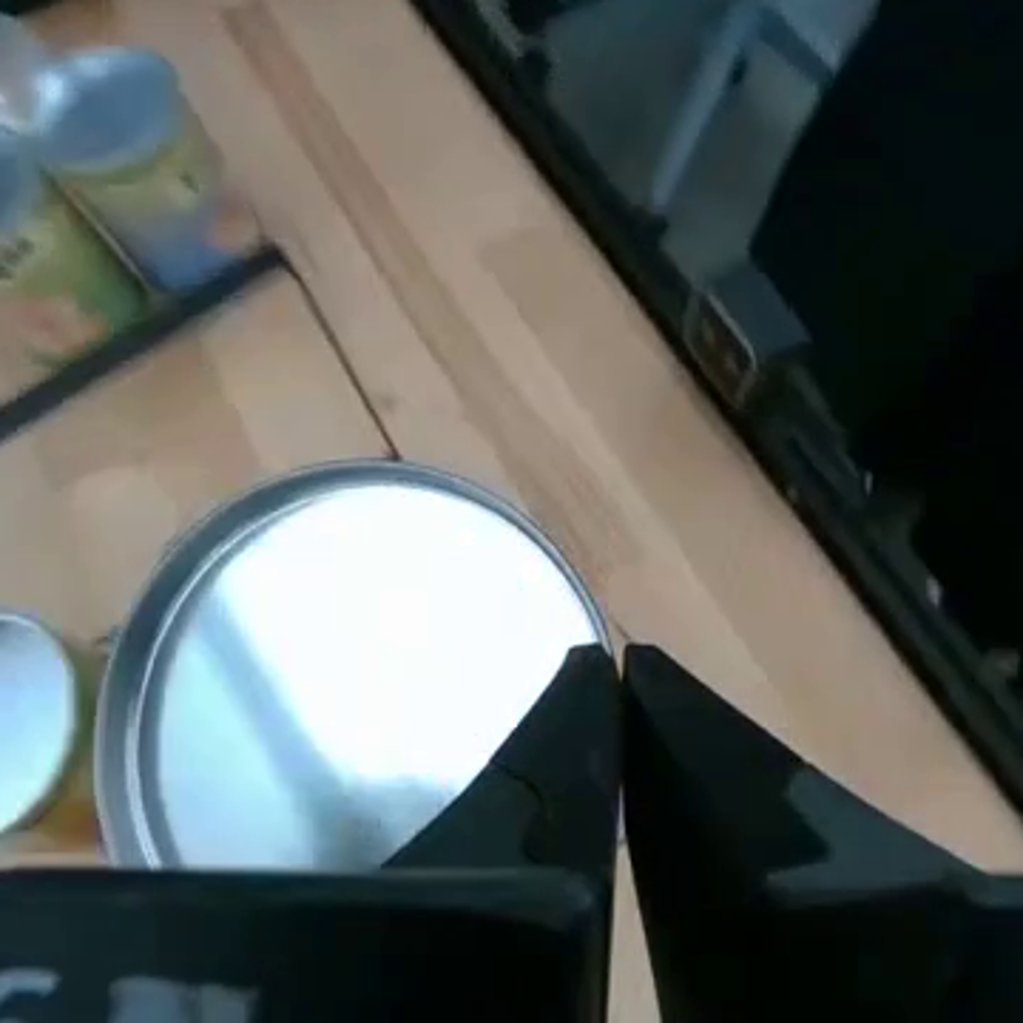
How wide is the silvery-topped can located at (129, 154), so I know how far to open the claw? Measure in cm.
about 6.1cm

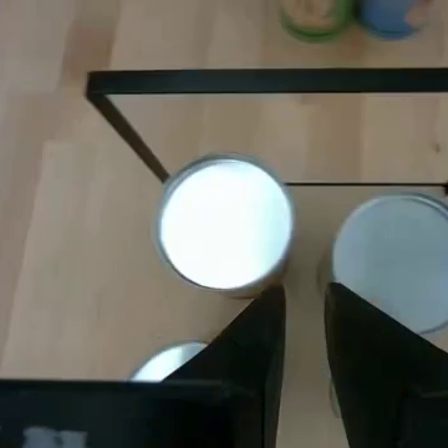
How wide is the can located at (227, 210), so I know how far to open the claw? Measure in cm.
about 6.5cm

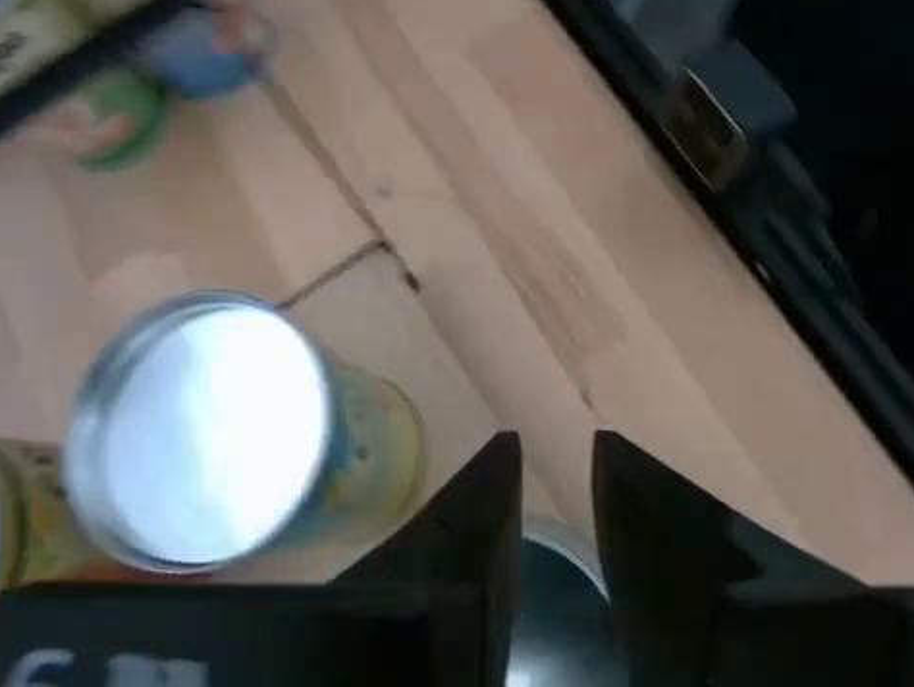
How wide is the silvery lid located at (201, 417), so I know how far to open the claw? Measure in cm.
about 6.8cm

